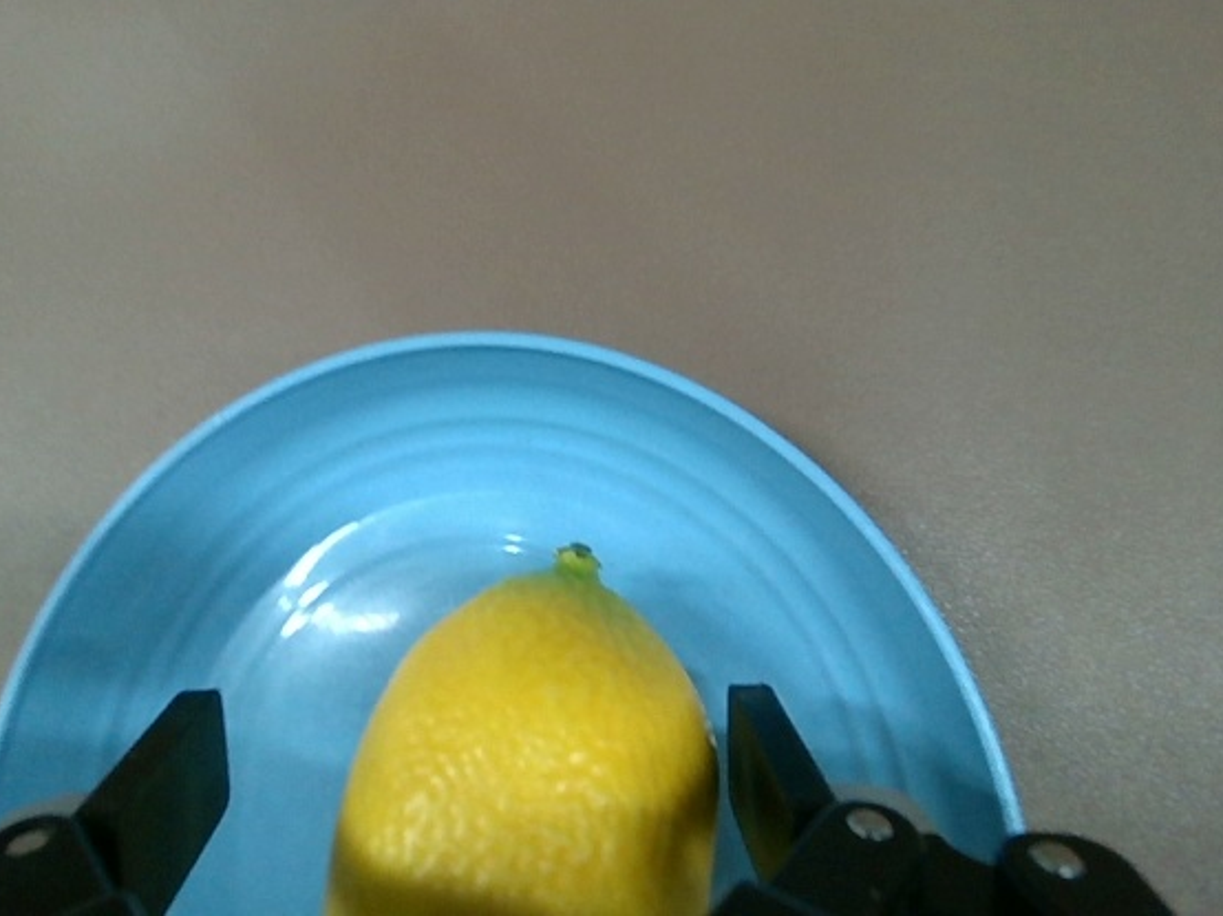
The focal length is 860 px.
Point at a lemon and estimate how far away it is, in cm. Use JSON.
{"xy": [533, 778], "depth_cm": 11.8}
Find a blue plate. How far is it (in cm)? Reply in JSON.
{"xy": [405, 473], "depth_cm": 19.0}
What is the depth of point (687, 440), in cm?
16.9
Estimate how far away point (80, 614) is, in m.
0.180
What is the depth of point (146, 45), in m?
0.255
